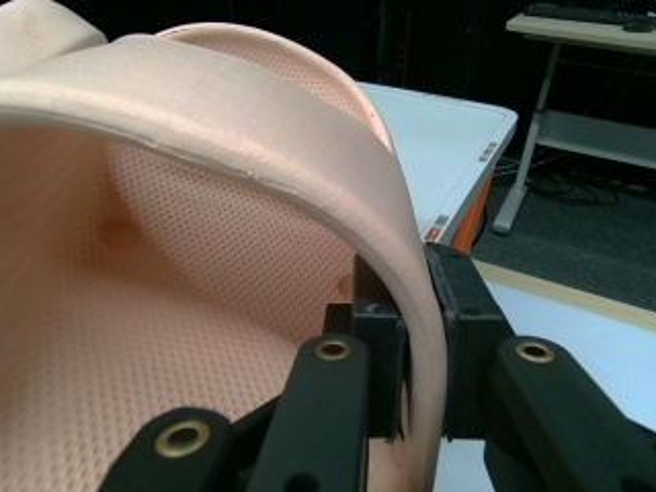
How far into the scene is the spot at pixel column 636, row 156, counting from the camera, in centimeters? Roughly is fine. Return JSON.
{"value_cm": 167}
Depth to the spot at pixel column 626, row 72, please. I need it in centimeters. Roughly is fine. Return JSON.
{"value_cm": 161}
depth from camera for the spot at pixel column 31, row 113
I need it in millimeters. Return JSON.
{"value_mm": 68}
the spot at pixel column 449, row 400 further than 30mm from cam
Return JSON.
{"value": true}
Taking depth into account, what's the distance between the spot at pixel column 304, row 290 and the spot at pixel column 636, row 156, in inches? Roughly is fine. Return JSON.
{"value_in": 78}
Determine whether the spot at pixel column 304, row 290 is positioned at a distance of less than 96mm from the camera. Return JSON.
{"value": false}
